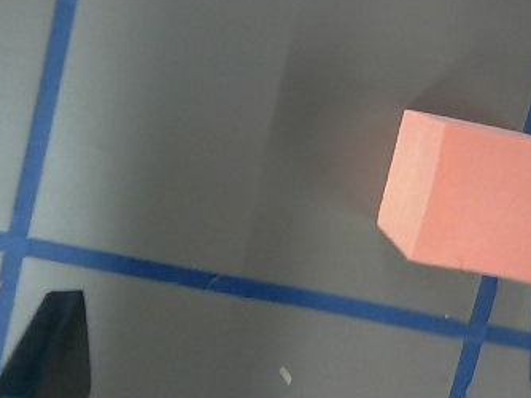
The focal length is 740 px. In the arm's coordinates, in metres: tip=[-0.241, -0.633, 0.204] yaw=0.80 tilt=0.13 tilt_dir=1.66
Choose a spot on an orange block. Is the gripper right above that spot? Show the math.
Orange block: at (476, 193)
Spot straight below the gripper: (251, 159)
Error right in the picture ≈ 0.095 m
Error up in the picture ≈ -0.008 m
Picture right, in the arm's axes = (cos(yaw), sin(yaw)) = (cos(0.80), sin(0.80)) = (0.697, 0.717)
Picture up, in the arm's axes = (-sin(yaw), cos(yaw)) = (-0.717, 0.697)
Move = error right · picture right + error up · picture up = 0.095 · (0.697, 0.717) + (-0.008) · (-0.717, 0.697) = (0.072, 0.063) m
Target = tip + move = (-0.241, -0.633) + (0.072, 0.063) = (-0.169, -0.570) m
Distance to move = √(0.072² + 0.063²) = 0.096 m
Lined up (within 0.02 m)? 0.096 ≥ 0.02, so no
